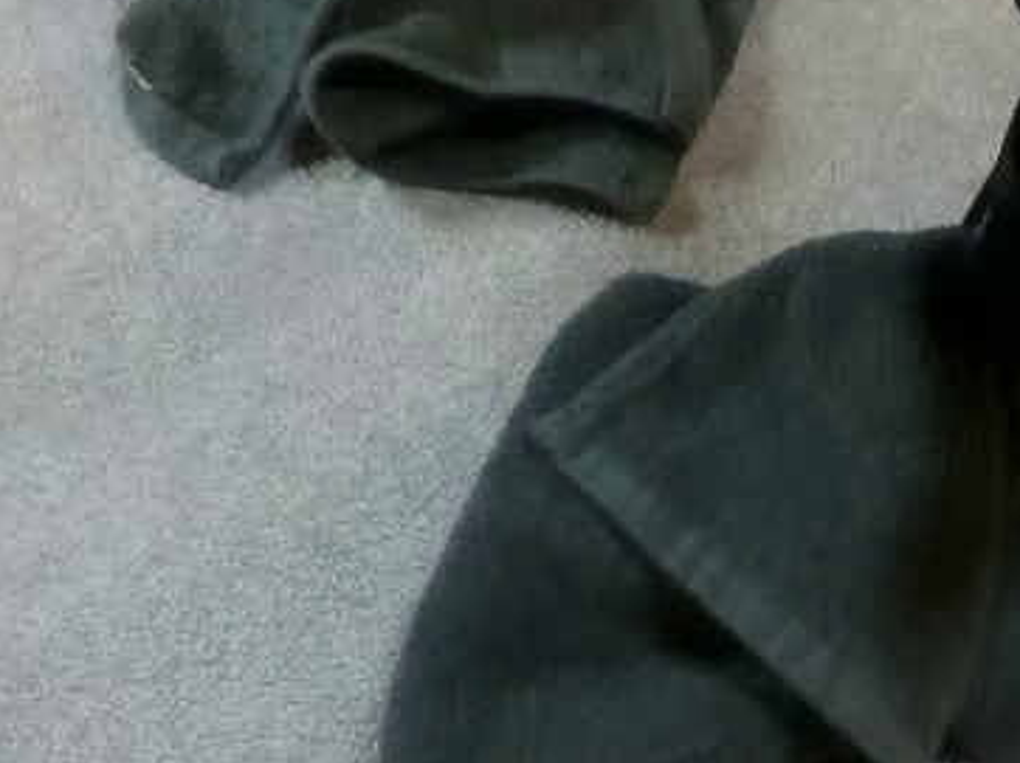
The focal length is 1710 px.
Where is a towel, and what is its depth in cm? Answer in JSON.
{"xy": [486, 21], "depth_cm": 53.1}
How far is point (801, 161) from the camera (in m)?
0.55
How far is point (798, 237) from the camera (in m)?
0.53
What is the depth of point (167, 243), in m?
0.50
